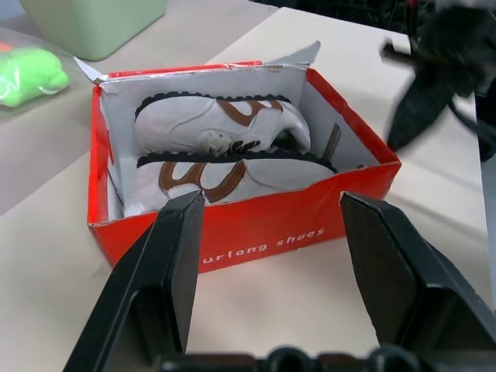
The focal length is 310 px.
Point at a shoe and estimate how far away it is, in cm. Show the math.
Pixel: (174, 123)
Edges: (136, 121), (307, 127)
Size in the image = √((307 - 136)² + (127 - 121)²) = 171 px
Actual size ≈ 15.2 cm
Distance from the camera = focal length × actual size / size in the image = 310 × 15.2 / 171 = 27.6 cm
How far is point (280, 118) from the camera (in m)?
0.277
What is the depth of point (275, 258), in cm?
23.5
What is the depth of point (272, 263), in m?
0.232
